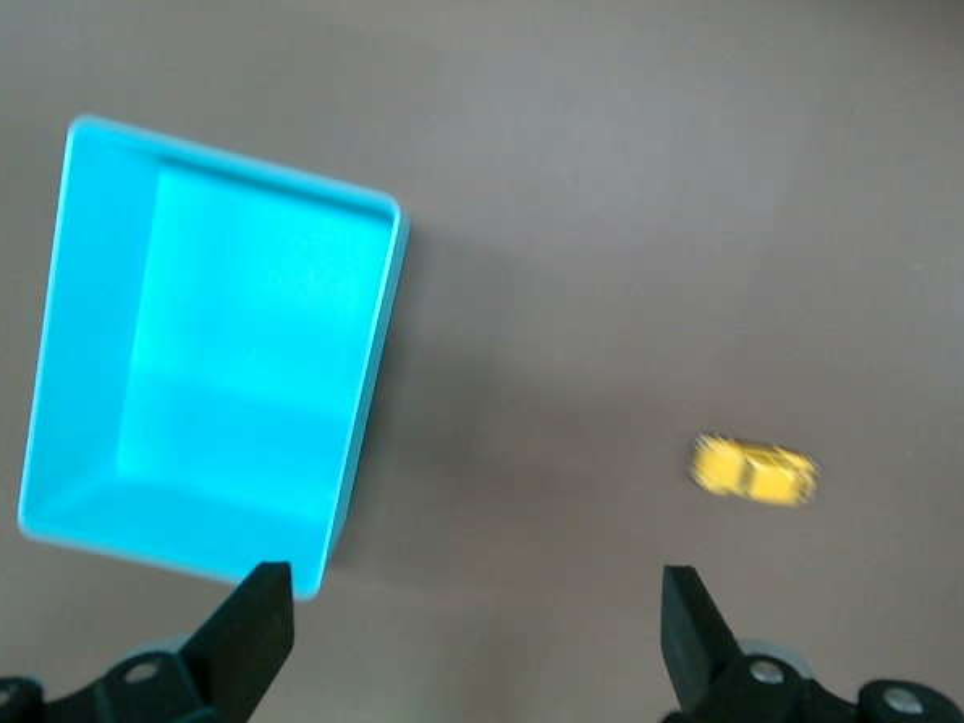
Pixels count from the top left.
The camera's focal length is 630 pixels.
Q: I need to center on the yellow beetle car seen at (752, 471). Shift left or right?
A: To bring the tool in line with the yellow beetle car seen at (752, 471), nudge it right.
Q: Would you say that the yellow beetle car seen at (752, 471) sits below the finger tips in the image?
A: No.
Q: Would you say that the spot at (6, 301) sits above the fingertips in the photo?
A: Yes.
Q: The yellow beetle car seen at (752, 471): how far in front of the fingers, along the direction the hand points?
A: In the gripper's forward direction, the gap from the tips to the yellow beetle car seen at (752, 471) measures 37.2 cm.
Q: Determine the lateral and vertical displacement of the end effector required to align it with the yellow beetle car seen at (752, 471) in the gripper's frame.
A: To center the yellow beetle car seen at (752, 471) on the tool axis, the gripper moves 21.2 cm to the right and 8.3 cm down.
